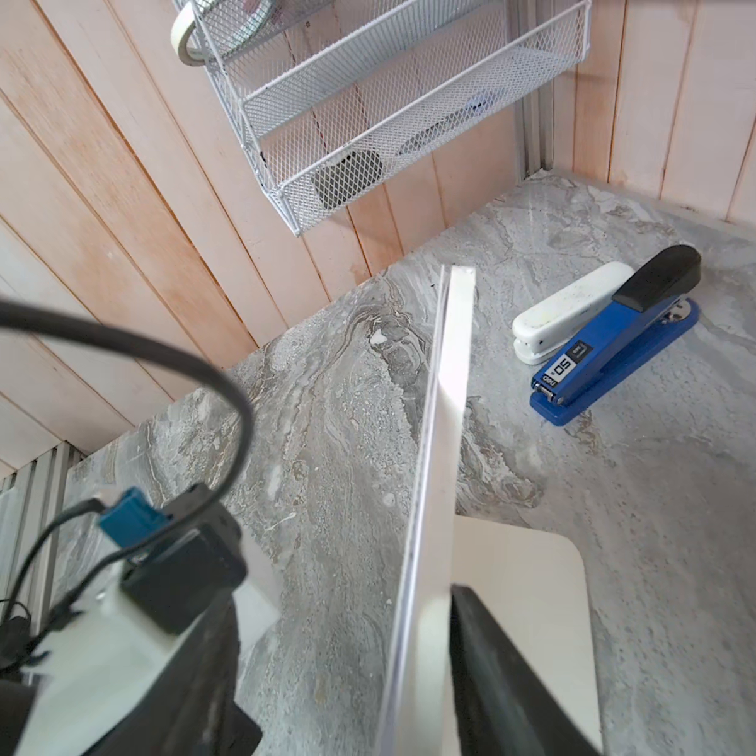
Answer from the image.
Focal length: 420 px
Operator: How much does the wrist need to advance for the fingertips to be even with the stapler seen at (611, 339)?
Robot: Projected onto the approach axis, the distance from the fingertips to the stapler seen at (611, 339) comes to 8.9 in.
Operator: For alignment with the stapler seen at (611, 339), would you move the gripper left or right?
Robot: Compared with the jaws, the stapler seen at (611, 339) is off to the right.
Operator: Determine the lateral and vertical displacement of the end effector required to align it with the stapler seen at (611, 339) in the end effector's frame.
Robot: The in-plane displacement from the gripper axis to the stapler seen at (611, 339) amounts to 7.5 in right and 1.2 in down.
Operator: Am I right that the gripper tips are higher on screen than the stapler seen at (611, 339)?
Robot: No.
